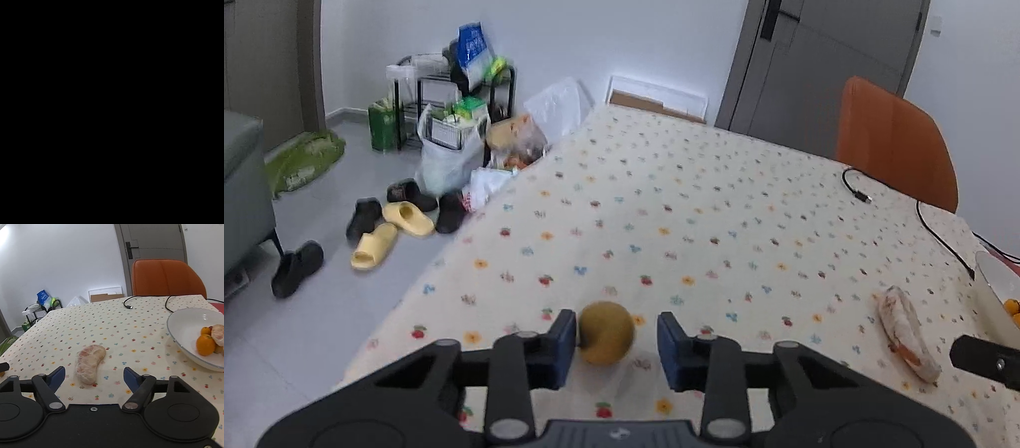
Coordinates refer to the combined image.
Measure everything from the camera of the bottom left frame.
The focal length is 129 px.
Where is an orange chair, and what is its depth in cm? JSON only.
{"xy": [168, 277], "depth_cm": 56.1}
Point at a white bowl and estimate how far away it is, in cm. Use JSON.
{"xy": [181, 320], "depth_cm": 24.4}
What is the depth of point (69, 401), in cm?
17.6
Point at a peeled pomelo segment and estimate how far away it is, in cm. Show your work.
Position in the image: (90, 363)
Endpoints: (77, 358), (98, 366)
Apparent span = √((98 − 77)² + (366 − 358)²) = 22 px
True span ≈ 3.9 cm
Depth = focal length × true span ÷ apparent span = 129 × 3.9 ÷ 22 = 22.9 cm
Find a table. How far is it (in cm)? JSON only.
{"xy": [125, 330], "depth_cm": 30.6}
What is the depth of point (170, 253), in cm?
115.3
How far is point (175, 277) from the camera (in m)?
0.549
